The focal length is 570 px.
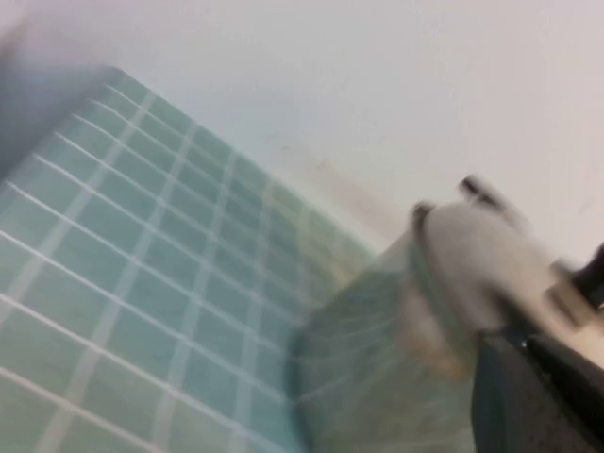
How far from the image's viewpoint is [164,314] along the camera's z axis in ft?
1.118

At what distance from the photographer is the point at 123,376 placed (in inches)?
11.40

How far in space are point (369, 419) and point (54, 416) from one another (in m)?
0.170

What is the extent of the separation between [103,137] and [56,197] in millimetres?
96

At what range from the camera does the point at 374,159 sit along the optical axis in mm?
578

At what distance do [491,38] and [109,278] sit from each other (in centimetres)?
39.3

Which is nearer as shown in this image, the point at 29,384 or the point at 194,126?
the point at 29,384

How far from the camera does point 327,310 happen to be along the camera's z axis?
0.407 meters

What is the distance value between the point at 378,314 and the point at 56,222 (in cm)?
19.8

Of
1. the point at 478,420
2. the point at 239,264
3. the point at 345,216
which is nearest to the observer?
the point at 478,420

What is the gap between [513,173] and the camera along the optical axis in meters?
0.592

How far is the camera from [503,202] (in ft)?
2.002

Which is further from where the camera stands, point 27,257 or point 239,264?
point 239,264

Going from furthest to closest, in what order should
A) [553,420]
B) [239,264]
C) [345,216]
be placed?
[345,216] > [239,264] > [553,420]

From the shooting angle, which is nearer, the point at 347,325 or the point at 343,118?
the point at 347,325

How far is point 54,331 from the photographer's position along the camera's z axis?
10.97 inches

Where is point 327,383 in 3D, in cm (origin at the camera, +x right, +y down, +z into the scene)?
(1.8, 9.4, 35.7)

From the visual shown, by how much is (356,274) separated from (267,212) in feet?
0.381

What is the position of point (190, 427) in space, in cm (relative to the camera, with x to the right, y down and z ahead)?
(-5.6, 10.1, 29.8)

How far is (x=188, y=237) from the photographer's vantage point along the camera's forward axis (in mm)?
414

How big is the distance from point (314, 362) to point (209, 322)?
0.241 ft

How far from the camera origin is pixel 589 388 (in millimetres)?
88

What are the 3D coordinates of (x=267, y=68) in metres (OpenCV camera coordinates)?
(-0.029, -0.152, 0.525)
